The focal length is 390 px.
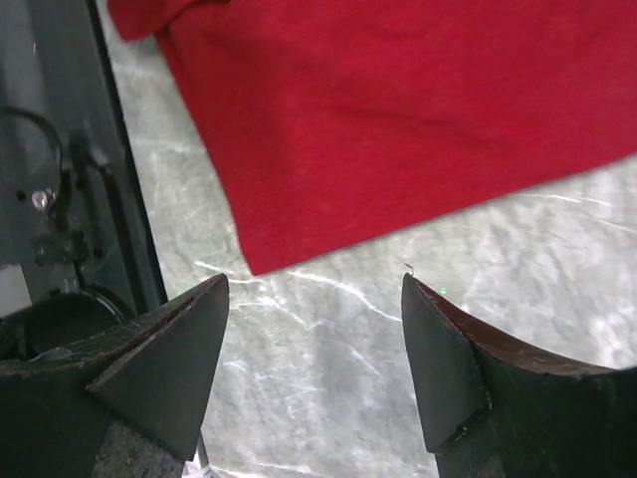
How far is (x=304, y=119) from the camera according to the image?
205mm

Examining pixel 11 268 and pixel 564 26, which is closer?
pixel 564 26

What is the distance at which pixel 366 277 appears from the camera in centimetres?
22.0

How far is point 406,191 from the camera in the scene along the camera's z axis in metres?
0.205

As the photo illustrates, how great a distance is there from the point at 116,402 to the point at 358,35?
7.37 inches

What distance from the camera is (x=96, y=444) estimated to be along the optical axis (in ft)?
0.221

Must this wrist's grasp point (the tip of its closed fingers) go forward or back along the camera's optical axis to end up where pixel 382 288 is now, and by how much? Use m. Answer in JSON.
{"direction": "forward", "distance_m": 0.070}

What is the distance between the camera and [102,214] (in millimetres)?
229

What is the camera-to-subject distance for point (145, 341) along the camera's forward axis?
86 millimetres

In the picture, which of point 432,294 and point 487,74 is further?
point 487,74

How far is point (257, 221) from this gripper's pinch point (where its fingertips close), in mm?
81

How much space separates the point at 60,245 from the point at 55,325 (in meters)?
0.061

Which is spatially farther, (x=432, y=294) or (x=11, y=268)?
(x=11, y=268)

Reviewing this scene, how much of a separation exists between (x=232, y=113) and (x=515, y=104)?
144 mm

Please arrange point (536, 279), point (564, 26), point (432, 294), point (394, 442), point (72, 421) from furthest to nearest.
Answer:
point (394, 442), point (536, 279), point (564, 26), point (432, 294), point (72, 421)

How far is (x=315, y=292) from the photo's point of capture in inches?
8.88

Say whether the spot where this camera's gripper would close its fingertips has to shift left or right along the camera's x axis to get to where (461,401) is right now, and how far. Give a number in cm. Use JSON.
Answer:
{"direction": "right", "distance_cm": 3.3}

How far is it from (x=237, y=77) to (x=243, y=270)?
106 mm

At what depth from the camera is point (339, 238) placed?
0.704 ft

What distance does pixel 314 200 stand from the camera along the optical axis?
212 mm

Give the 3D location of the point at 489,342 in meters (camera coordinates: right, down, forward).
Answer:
(0.035, 0.023, 0.085)

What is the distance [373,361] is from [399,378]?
0.018 meters

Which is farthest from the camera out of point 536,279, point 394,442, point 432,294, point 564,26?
point 394,442

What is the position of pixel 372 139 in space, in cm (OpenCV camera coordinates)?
(2.4, -5.0, 20.2)

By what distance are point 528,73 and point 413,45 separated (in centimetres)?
5.7

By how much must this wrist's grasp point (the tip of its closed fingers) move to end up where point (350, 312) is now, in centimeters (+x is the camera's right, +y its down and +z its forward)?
(1.9, 2.5, 7.6)

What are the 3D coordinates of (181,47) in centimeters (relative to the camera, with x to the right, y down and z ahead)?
(-7.6, -9.9, 20.2)
